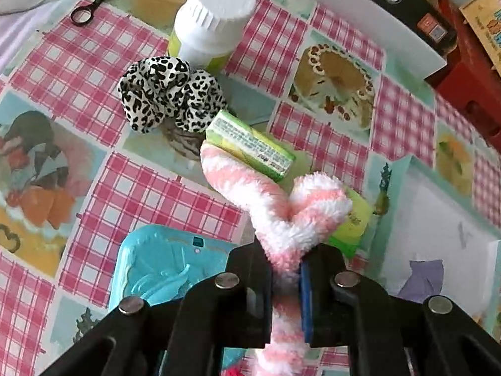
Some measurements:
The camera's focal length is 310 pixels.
Input: How much is the width of the leopard-print scrunchie?
Output: About 5.1 cm.
Input: Which object has the greater depth, the teal plastic case or the white bottle?
Output: The white bottle.
Input: Estimate depth: the fluffy pink-and-white striped sock.
Output: About 9.7 cm.
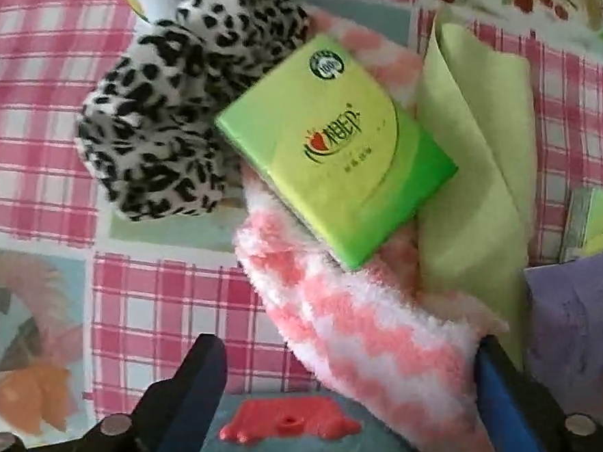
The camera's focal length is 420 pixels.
Input: How much is the width of the green tissue pack?
Output: About 6.2 cm.
Input: Which object has the greater depth, the green cloth or the leopard-print scrunchie?
Output: The green cloth.
Input: Estimate depth: the checked tablecloth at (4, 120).
Output: About 13.5 cm.
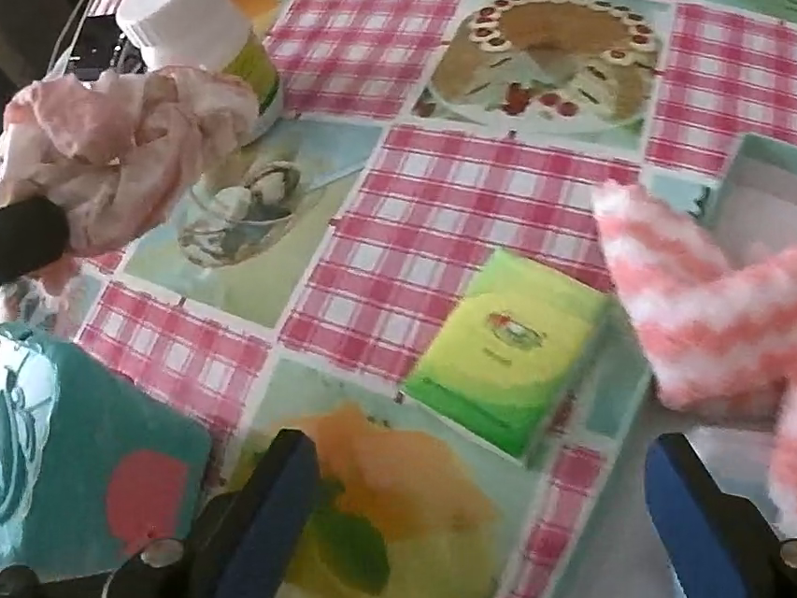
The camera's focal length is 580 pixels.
Input: How much is the width of the green packet?
Output: About 4.8 cm.
Input: Estimate depth: the green packet.
Output: About 18.4 cm.
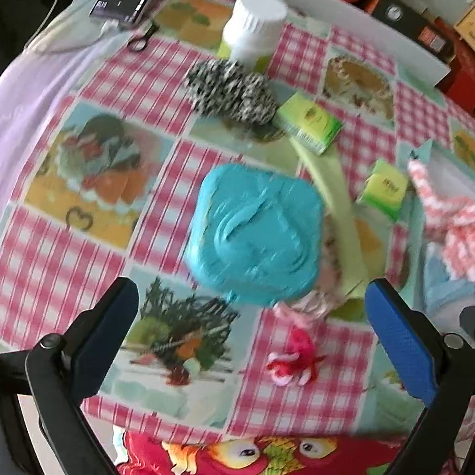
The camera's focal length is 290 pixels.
Input: How much is the width of the teal box?
Output: About 8.4 cm.
Input: Estimate depth: the teal box.
Output: About 16.7 cm.
